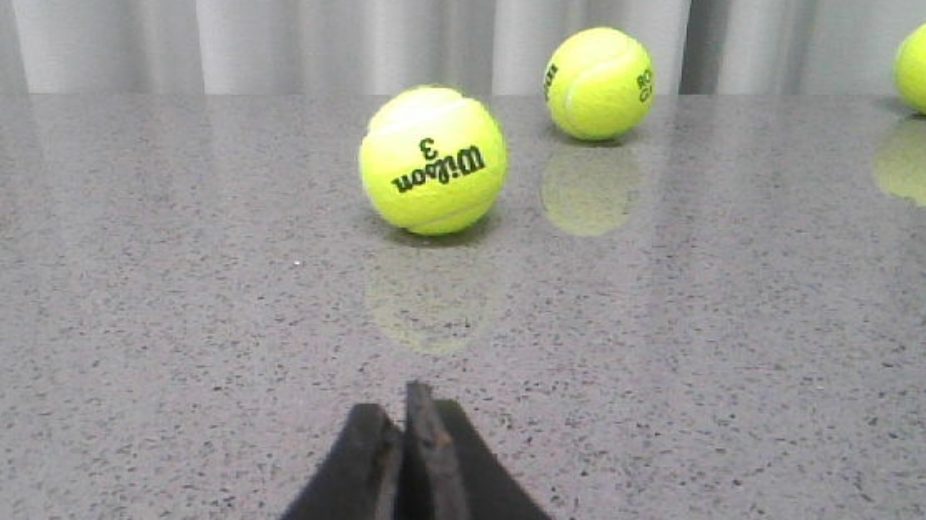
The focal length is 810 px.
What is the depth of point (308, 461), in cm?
23.5
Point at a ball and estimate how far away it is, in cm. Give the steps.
Location: (434, 145)
Endpoints: (433, 87), (433, 235)
Apparent span = 235 − 87 = 148 px
Actual span ≈ 6.6 cm
Depth = focal length × actual span / apparent span = 810 × 6.6 / 148 = 36.1 cm
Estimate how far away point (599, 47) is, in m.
0.486
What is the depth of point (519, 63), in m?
0.618
